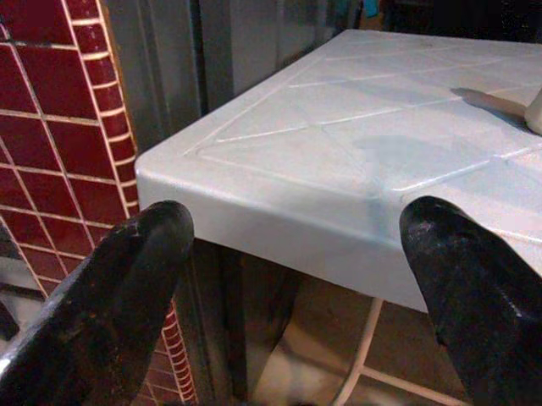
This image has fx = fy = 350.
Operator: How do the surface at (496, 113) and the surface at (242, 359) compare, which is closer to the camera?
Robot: the surface at (496, 113)
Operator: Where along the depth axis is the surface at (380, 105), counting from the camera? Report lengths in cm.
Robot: about 36.0 cm
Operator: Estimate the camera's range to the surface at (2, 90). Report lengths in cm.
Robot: about 24.1 cm
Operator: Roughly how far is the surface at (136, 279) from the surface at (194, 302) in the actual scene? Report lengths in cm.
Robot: about 38.5 cm
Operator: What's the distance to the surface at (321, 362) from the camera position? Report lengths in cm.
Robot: about 89.0 cm
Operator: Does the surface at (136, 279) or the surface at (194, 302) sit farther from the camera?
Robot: the surface at (194, 302)
